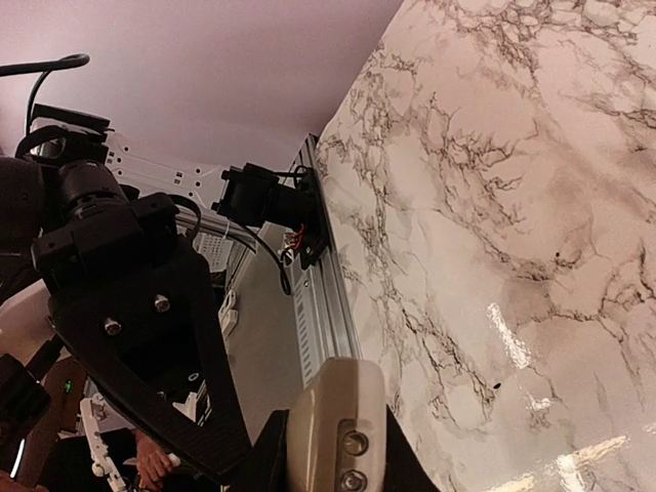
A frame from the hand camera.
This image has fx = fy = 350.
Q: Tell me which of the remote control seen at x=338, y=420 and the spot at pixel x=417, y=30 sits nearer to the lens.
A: Looks like the remote control seen at x=338, y=420.
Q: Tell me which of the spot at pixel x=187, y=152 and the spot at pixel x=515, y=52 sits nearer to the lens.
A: Looks like the spot at pixel x=515, y=52.
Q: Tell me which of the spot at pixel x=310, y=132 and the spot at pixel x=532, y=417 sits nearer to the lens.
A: Looks like the spot at pixel x=532, y=417.
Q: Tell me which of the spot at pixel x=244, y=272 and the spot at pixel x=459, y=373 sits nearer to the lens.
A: Looks like the spot at pixel x=459, y=373.
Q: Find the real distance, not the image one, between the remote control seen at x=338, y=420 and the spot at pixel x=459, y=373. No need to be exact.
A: My estimate is 197mm.
